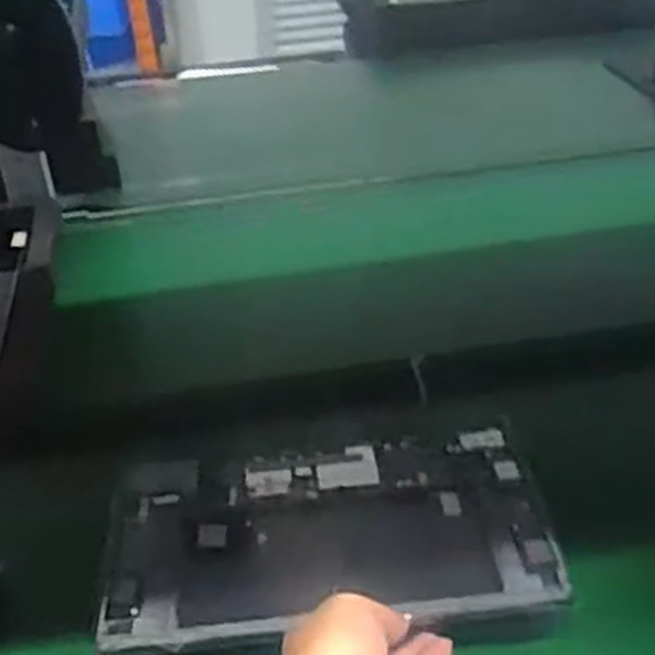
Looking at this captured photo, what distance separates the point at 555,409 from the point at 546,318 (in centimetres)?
24.5

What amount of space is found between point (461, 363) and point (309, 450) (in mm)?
170

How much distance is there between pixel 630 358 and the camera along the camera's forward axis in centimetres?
77.2

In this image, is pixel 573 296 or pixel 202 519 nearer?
pixel 202 519

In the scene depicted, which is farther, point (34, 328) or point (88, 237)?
point (88, 237)

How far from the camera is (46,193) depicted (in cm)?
98.2

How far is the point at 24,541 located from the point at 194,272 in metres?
0.390

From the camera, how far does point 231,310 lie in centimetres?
96.4

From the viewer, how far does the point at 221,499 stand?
622mm

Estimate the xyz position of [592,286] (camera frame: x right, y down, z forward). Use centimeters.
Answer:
(26.3, -4.0, 100.1)

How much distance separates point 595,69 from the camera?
126.2cm

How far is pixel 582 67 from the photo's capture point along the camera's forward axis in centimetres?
126.3

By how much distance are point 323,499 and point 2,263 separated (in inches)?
19.13

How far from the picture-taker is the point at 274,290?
0.967 meters

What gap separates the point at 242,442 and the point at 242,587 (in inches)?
5.17

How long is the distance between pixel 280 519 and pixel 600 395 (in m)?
0.294

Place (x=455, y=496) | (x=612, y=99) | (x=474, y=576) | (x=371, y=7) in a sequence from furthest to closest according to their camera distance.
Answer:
1. (x=371, y=7)
2. (x=612, y=99)
3. (x=455, y=496)
4. (x=474, y=576)

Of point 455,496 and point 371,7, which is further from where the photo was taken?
point 371,7

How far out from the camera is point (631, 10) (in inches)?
59.13

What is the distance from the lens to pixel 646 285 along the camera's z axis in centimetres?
100.2

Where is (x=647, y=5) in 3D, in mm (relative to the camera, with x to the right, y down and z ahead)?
(474, -476, 1494)

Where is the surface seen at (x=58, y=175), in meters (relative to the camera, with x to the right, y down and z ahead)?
(-0.269, -0.151, 1.001)

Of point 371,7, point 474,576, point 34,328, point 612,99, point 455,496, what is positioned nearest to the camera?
point 474,576
